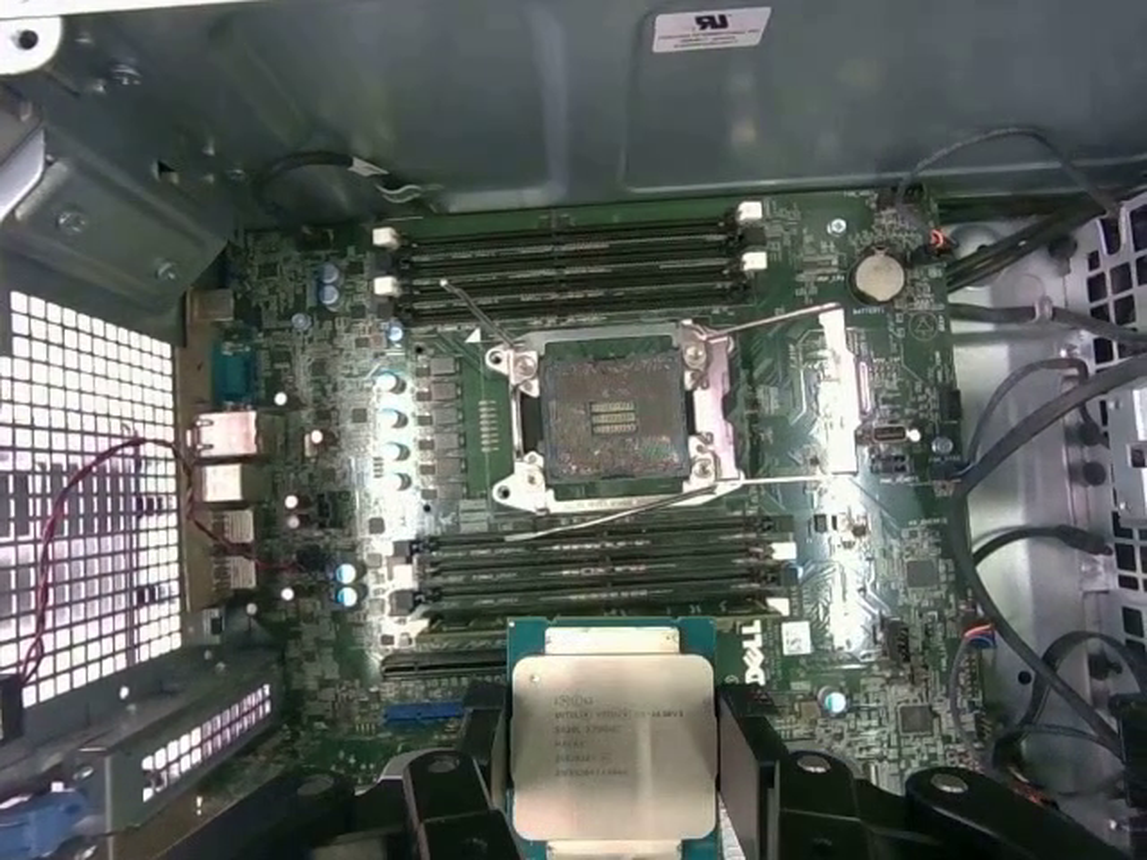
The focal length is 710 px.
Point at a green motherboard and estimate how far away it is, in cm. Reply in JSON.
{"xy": [845, 414], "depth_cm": 29.3}
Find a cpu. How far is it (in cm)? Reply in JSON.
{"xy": [612, 746], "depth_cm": 14.3}
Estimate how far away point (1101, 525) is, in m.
0.299
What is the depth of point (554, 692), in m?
0.144
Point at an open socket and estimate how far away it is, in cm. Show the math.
Pixel: (610, 421)
Edges: (512, 425), (723, 410)
Apparent size = sqrt((723 - 512)^2 + (425 - 410)^2) = 212 px
Actual size ≈ 8.6 cm
Distance from the camera = focal length * actual size / apparent size = 710 * 8.6 / 212 = 28.8 cm
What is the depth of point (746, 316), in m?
0.297
